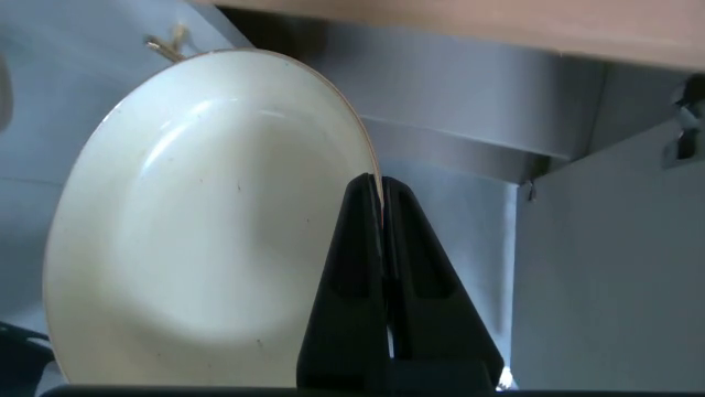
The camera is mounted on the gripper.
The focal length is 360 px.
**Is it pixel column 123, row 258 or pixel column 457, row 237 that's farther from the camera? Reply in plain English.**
I think pixel column 457, row 237.

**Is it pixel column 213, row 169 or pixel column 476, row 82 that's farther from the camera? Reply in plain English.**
I think pixel column 476, row 82.

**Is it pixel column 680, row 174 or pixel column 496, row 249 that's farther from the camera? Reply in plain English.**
I think pixel column 496, row 249.

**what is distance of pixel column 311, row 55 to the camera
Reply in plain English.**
0.569 m, roughly.

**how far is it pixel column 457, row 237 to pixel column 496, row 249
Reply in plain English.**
Best guess: 0.095 m.

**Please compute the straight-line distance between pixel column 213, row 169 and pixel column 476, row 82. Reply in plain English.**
They're about 0.437 m apart.

